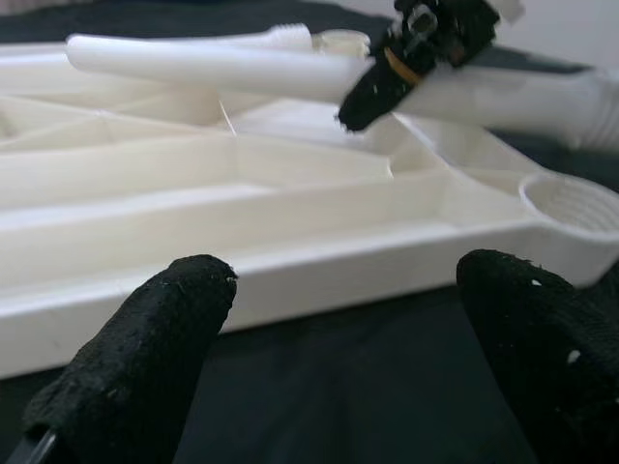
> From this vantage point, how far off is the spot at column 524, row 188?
218 millimetres
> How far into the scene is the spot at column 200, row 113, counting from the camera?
343 millimetres
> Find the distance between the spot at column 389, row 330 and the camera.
199 millimetres
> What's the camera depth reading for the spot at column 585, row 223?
216 millimetres
